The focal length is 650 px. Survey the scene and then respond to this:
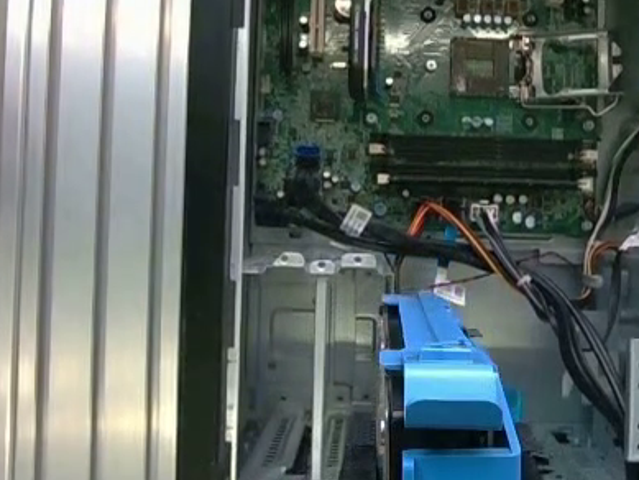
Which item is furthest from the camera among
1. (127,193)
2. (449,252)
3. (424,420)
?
(127,193)

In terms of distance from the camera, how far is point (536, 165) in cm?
44.4

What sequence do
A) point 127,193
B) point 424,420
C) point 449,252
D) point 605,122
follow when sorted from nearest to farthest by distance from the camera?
point 424,420
point 449,252
point 605,122
point 127,193

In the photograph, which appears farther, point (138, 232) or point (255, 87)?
point (138, 232)

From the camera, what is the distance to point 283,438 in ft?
1.374

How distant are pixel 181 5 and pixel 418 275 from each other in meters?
0.265

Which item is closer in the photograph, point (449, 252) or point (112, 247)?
point (449, 252)

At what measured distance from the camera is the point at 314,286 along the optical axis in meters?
0.480

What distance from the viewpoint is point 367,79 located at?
39.3cm

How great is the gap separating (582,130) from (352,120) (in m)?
0.166

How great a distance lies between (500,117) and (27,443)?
41.2 centimetres

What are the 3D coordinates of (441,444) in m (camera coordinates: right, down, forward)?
(0.023, 0.039, 0.124)

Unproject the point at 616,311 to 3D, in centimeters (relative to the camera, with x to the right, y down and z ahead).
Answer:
(18.2, 4.4, 38.4)

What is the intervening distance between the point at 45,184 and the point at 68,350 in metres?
0.122

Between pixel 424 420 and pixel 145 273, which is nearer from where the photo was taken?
pixel 424 420

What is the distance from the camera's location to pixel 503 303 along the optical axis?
475mm

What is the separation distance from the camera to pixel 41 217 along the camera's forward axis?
497mm

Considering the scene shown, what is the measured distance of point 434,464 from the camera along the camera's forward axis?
0.392ft

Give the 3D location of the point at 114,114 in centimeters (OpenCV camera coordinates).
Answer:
(-14.9, -9.3, 49.2)

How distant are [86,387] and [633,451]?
371mm

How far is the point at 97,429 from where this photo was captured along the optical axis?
49.6 cm

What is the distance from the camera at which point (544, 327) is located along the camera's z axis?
472 mm

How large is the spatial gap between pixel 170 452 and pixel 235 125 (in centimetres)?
28.0
